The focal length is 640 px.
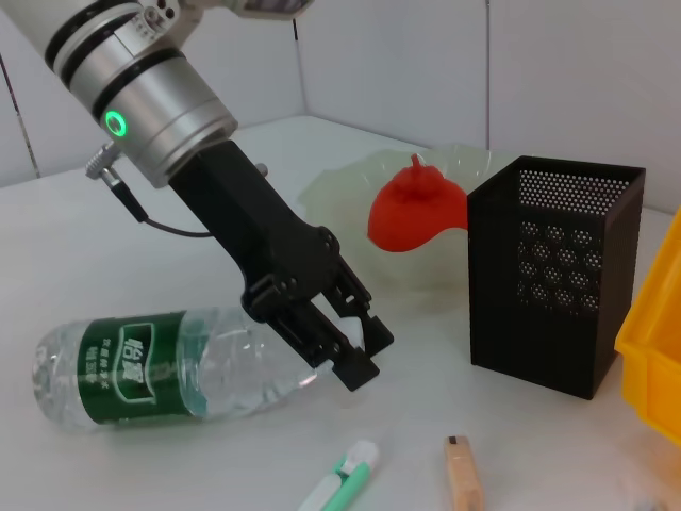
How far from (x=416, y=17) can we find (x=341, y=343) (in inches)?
21.31

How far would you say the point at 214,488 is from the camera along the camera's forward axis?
0.321 metres

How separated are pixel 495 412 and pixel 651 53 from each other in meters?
0.345

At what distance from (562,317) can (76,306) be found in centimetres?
36.8

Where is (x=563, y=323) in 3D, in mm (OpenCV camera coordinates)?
(114, 35, 342)

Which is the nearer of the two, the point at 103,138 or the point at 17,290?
the point at 17,290

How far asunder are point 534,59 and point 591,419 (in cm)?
39.8

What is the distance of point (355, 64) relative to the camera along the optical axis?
2.869ft

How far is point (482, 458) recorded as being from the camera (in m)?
0.321

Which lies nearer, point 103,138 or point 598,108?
point 598,108

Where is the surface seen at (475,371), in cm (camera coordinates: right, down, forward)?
(7.6, 6.8, 38.6)

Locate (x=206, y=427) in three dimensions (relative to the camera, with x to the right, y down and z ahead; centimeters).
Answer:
(-7.9, 9.5, 36.2)

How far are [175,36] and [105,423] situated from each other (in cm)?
20.9

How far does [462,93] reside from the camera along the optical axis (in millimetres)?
720

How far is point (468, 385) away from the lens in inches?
14.72

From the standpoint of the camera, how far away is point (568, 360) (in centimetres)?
35.0

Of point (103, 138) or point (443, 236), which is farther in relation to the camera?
point (103, 138)

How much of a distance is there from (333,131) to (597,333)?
645 millimetres

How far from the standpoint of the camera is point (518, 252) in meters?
0.339

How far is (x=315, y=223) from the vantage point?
0.516m

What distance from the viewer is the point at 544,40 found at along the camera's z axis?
608mm

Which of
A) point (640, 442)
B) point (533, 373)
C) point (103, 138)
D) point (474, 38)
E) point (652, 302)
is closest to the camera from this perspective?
point (652, 302)

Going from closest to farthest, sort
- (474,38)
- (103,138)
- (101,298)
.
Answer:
(101,298)
(474,38)
(103,138)
